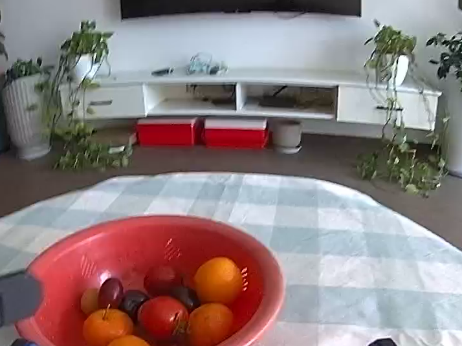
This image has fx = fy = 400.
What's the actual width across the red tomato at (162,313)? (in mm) 32 mm
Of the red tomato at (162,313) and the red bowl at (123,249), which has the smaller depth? The red tomato
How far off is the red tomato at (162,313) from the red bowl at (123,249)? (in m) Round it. 0.11 m
